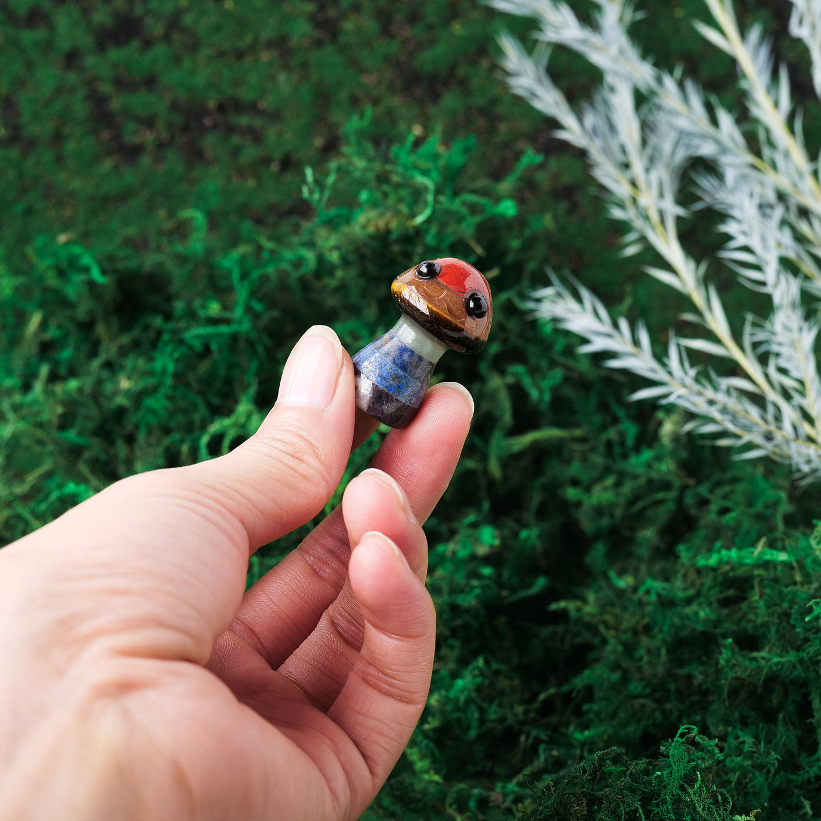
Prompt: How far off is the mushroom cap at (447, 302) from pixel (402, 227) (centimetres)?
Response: 8.9 centimetres

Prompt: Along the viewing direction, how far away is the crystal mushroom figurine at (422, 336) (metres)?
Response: 0.215 metres

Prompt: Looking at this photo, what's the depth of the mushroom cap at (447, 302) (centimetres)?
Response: 20.8 centimetres

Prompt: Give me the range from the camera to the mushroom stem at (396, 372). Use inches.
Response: 8.4 inches

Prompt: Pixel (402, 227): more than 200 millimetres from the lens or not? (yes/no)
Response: yes

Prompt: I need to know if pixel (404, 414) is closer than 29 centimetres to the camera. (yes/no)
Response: yes

